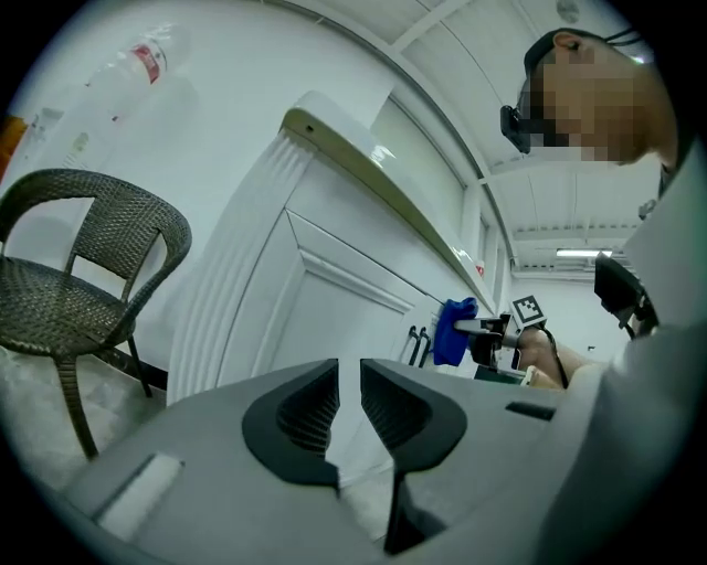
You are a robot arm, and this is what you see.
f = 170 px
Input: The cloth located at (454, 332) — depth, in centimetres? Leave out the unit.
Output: 33.5
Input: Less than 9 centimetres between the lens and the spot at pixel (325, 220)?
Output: No.
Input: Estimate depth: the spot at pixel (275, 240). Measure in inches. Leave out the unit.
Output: 6.3
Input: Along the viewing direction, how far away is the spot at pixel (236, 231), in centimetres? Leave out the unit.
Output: 13.9
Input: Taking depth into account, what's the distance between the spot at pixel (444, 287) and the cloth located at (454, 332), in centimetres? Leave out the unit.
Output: 10.7
